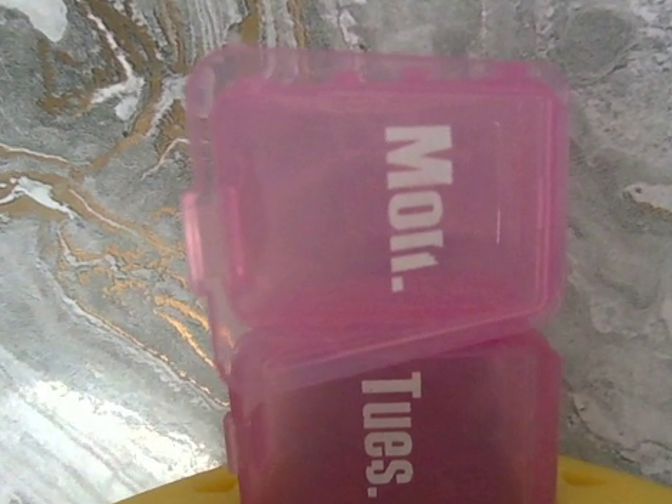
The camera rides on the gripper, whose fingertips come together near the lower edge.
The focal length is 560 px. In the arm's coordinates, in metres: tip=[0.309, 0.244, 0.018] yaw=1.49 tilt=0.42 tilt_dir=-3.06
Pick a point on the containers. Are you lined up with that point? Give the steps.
Containers: pixel (391, 285)
Where the gripper would land: (399, 482)
Offset right in the image ≈ 0.002 m
Offset up in the image ≈ 0.034 m
Image right, in the arm's axes = (cos(yaw), sin(yaw)) = (cos(1.49), sin(1.49)) = (0.081, 0.997)
Image up, in the arm's axes = (-sin(yaw), cos(yaw)) = (-0.997, 0.081)
Move = offset right × image right + offset up × image up = 0.002 × (0.081, 0.997) + 0.034 × (-0.997, 0.081) = (-0.034, 0.005) m
New position = tip + move = (0.309, 0.244) + (-0.034, 0.005) = (0.275, 0.249) m
Distance to move = √((-0.034)² + 0.005²) = 0.034 m
Lined up (within 0.02 m)? 0.034 ≥ 0.02, so no
